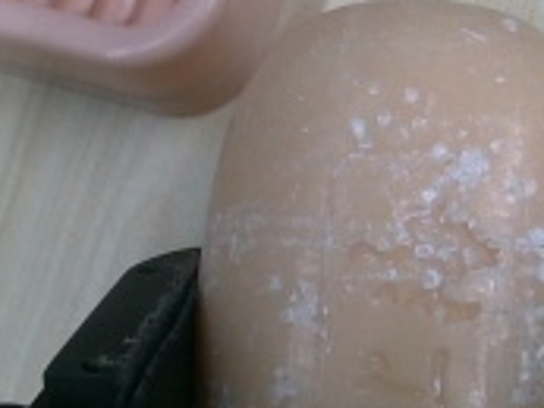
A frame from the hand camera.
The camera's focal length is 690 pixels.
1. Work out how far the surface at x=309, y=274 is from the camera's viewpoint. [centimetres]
7.6 centimetres.
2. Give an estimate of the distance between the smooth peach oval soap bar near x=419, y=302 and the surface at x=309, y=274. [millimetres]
13 millimetres.
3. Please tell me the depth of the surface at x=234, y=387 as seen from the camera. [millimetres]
79 millimetres.
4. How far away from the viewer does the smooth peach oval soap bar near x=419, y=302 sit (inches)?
2.9 inches.
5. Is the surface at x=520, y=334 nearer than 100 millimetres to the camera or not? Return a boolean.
True
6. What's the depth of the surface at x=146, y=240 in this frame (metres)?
0.158 metres.
